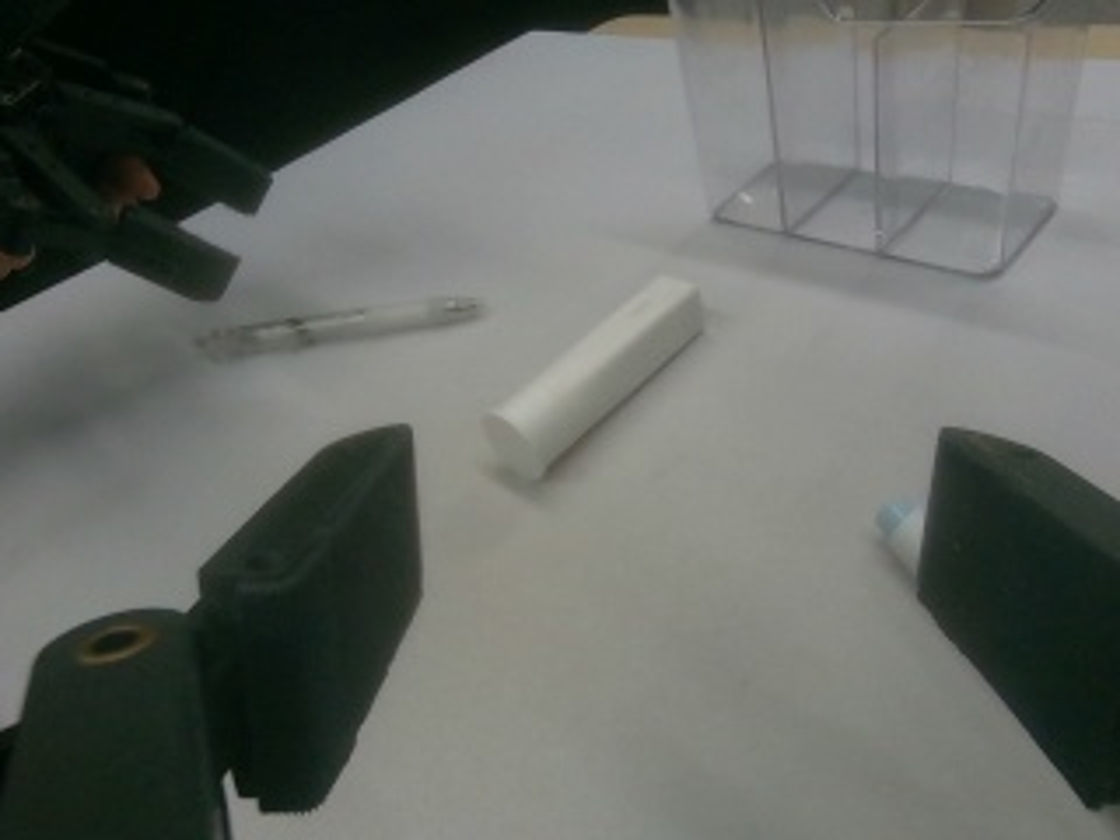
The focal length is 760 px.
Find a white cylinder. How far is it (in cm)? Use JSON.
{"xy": [596, 372], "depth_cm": 24.7}
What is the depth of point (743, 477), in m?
0.23
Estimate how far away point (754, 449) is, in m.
0.23
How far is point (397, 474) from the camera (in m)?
0.09
